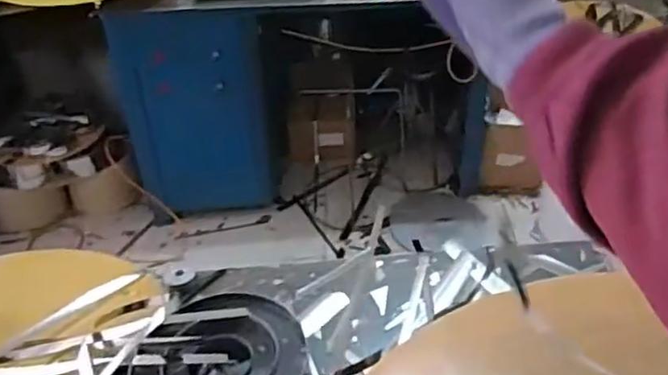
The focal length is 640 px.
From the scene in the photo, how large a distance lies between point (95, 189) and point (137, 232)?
0.687 ft

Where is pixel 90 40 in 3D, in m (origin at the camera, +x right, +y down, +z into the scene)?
(-0.699, -0.433, 1.917)

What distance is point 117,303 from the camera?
84.3 centimetres

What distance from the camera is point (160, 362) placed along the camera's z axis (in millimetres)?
751

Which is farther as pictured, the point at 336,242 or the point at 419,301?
the point at 336,242

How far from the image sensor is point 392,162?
89.71 inches

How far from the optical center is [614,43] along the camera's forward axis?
0.866 ft

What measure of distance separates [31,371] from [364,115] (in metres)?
1.587

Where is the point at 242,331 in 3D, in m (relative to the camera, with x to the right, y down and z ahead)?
(-0.102, 0.164, 0.782)

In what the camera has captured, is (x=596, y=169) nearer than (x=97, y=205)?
Yes

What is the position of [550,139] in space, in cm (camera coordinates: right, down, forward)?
(9.7, -2.1, 27.6)

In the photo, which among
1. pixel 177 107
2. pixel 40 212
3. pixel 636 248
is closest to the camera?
pixel 636 248

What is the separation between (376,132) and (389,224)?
38.6 cm

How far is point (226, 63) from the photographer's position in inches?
70.80

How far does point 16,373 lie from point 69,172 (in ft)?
4.458

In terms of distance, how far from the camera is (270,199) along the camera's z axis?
2.041 meters

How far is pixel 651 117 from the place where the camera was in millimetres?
248

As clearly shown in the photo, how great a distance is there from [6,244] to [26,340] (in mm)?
1375

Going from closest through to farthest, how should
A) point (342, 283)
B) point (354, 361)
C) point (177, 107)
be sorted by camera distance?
point (354, 361)
point (342, 283)
point (177, 107)

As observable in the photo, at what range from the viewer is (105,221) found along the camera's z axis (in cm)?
201.8

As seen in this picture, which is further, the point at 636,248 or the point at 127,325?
the point at 127,325

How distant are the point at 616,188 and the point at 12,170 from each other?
79.78 inches

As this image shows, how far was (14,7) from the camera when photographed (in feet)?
5.508
